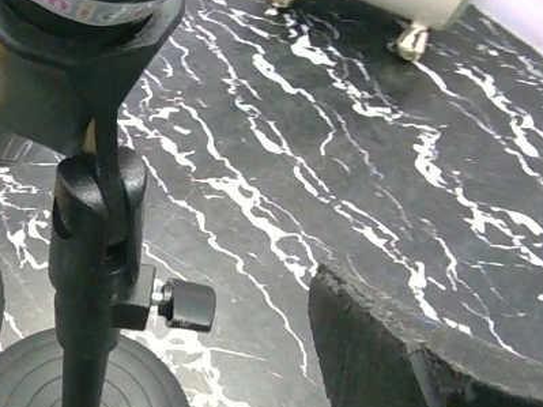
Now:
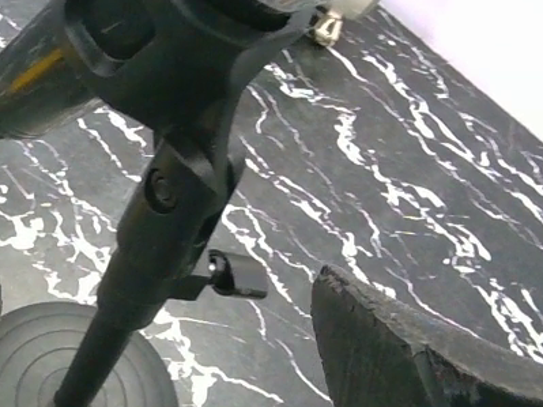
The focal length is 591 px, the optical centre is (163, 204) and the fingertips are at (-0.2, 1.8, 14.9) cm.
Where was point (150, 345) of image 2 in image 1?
[171, 374]
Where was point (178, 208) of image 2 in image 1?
[77, 234]
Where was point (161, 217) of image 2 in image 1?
[65, 242]
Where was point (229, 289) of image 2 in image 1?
[170, 319]
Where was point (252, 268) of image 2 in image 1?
[199, 298]
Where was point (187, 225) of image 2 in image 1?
[92, 251]
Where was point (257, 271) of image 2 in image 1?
[205, 301]
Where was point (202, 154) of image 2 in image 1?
[90, 178]
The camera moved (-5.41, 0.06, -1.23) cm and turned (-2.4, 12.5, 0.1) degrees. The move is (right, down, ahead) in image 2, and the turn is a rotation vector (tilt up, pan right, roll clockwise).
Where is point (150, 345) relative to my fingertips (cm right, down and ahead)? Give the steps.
Match in image 1: (171, 374)
Lens distortion: small
Corrected for the turn = (171, 374) rotated by (2.4, -12.5, -0.1) degrees = (41, 351)
Parallax in x = 41 - 150 = -109 px
Pixels from centre = 41 - 163 = -122 px
Depth = (focal length × move right - pixels from centre × move ahead) / parallax = (591 × (-5.41) - (-122) × (-1.23)) / (-109) = (-3197.31 - 150.06) / (-109) = -3347.37 / (-109) = 30.7 cm
Right of the camera = (x - centre x) × depth / focal length = (150 - 163) × 30.7 / 591 = -0.7 cm
Down from the camera = (y - centre y) × depth / focal length = (345 - 204) × 30.7 / 591 = 7.3 cm
Offset = (right, down, depth) - fingertips = (-0.7, 7.3, 30.7) - (-0.2, 1.8, 14.9) = (-0.5, 5.5, 15.8) cm
Between the fingers? no
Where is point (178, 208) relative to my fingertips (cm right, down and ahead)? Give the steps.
Match in image 1: (77, 234)
Lens distortion: small
Corrected for the turn = (77, 234) rotated by (2.4, -12.5, -0.1) degrees = (-61, 210)
Parallax in x = -61 - 178 = -239 px
Pixels from centre = -61 - 163 = -224 px
Depth = (focal length × move right - pixels from centre × move ahead) / parallax = (591 × (-5.41) - (-224) × (-1.23)) / (-239) = (-3197.31 - 275.52) / (-239) = -3472.83 / (-239) = 14.5 cm
Right of the camera = (x - centre x) × depth / focal length = (178 - 163) × 14.5 / 591 = 0.4 cm
Down from the camera = (y - centre y) × depth / focal length = (208 - 204) × 14.5 / 591 = 0.1 cm
Offset = (right, down, depth) - fingertips = (0.4, 0.1, 14.5) - (-0.2, 1.8, 14.9) = (0.6, -1.7, -0.4) cm
Between the fingers? maybe
